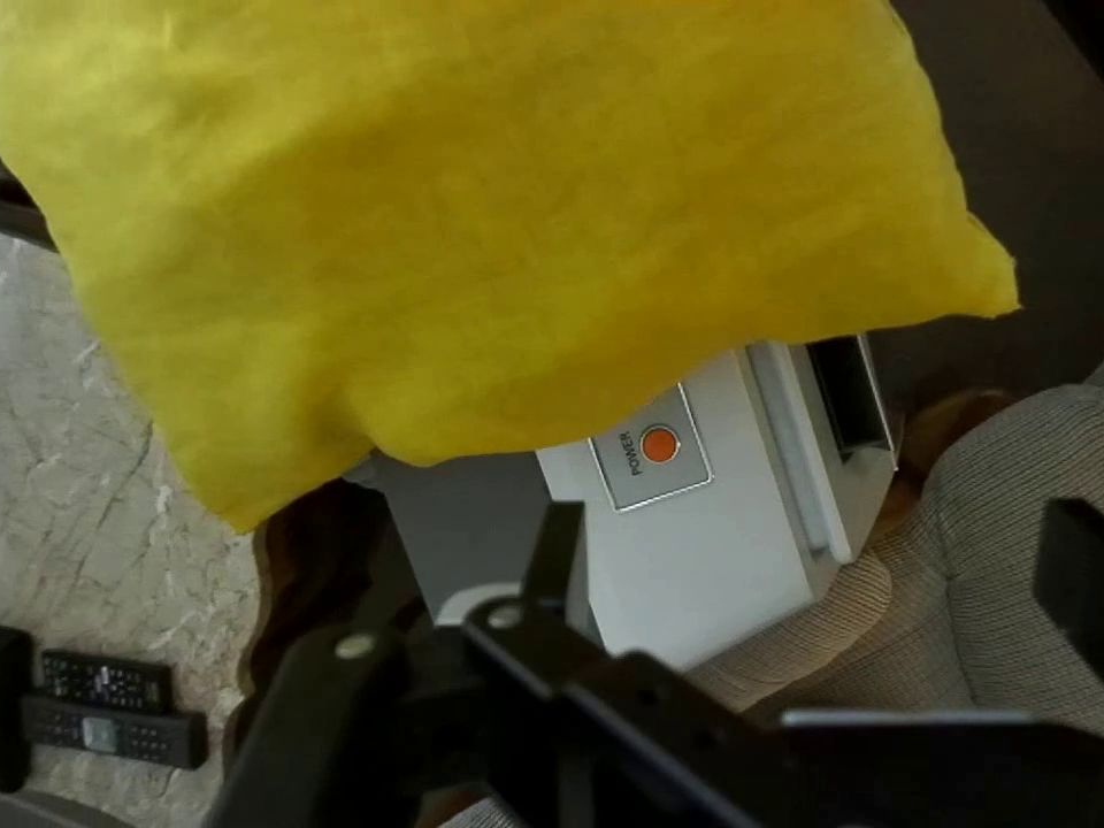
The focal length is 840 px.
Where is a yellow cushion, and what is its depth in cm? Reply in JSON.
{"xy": [492, 230], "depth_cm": 25.0}
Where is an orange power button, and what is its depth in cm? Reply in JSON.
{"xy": [660, 444], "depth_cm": 38.2}
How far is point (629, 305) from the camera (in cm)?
26.1
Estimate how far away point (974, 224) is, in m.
0.297
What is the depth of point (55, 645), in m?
0.812
